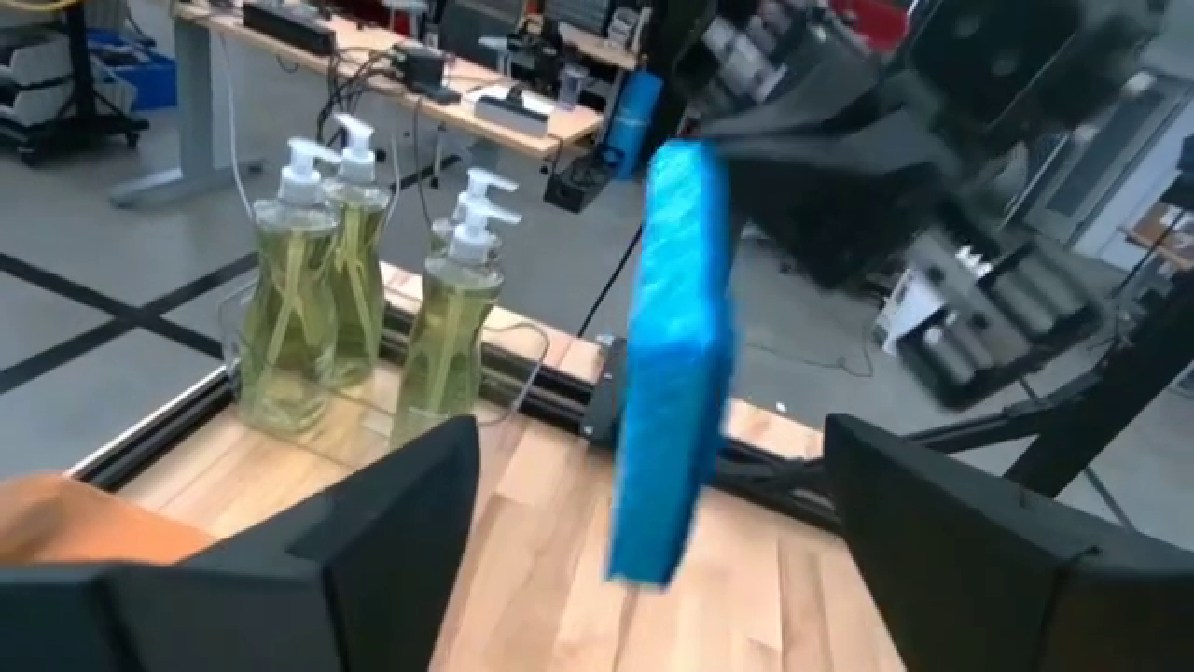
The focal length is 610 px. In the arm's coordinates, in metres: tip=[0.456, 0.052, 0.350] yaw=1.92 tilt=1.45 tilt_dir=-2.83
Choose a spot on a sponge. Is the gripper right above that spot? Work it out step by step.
Sponge: at (668, 355)
Going straight down, the gripper lands at: (657, 446)
Error right in the image ~ -0.006 m
Error up in the image ~ -0.005 m (measured in the arm's xy plane; from this camera angle, the point appears above the landing spot)
Image right, in the arm's axes = (cos(yaw), sin(yaw)) = (cos(1.92), sin(1.92)) = (-0.342, 0.940)
Image up, in the arm's axes = (-sin(yaw), cos(yaw)) = (-0.940, -0.342)
Move = error right * image right + error up * image up = -0.006 * (-0.342, 0.940) + (-0.005) * (-0.940, -0.342) = (0.007, -0.004) m
Goal = tip + move = (0.456, 0.052) + (0.007, -0.004) = (0.463, 0.048) m
Length of the move = sqrt(0.007**2 + (-0.004)**2) = 0.008 m
Lined up (within 0.02 m)? 0.008 < 0.02, so yes
